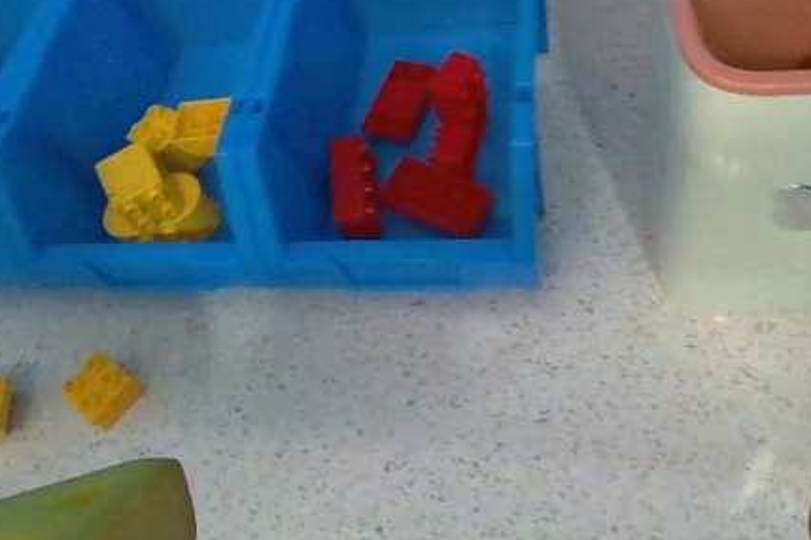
Input: Is the small yellow brick at 101,391 small enough across to fit a 2 inches opening? True or false?
Output: True.
Input: Please tell me the depth of the small yellow brick at 101,391 as seen from the camera.
Output: Approx. 16.6 inches.
